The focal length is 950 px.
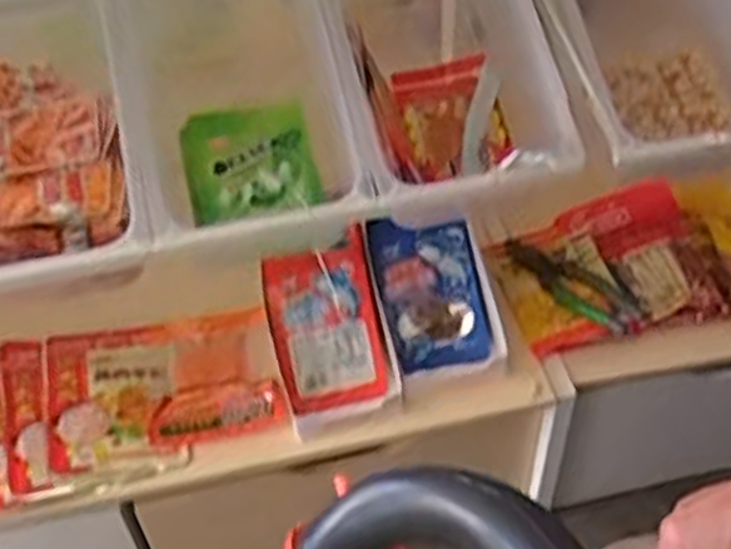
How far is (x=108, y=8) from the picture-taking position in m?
0.911

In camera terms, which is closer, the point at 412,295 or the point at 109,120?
the point at 109,120

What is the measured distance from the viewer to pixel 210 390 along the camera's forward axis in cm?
103.7

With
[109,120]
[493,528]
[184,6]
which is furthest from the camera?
[184,6]

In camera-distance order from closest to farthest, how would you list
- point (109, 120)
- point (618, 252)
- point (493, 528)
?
point (493, 528), point (109, 120), point (618, 252)

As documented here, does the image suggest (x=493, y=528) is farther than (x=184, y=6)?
No

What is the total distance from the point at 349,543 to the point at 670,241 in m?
0.885

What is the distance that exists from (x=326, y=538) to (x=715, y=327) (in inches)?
33.30

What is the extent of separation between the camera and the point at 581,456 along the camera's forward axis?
48.96 inches

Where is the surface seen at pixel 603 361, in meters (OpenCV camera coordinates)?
(0.277, 0.101, 1.083)

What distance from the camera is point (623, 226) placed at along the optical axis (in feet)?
3.874

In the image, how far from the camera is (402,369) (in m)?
1.047

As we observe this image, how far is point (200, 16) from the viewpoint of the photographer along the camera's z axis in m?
1.088

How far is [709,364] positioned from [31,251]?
0.759m

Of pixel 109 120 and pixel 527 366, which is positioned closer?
pixel 109 120

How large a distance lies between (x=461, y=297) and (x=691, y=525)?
1.862ft

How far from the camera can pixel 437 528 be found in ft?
1.134

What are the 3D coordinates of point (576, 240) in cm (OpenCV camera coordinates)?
(26.6, -4.3, 118.0)

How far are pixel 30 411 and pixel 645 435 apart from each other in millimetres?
770

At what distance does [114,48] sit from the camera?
947mm

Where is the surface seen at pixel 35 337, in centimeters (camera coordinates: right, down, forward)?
(-36.5, 7.1, 107.4)

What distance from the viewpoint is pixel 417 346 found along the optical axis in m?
1.059

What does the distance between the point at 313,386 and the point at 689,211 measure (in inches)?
21.16
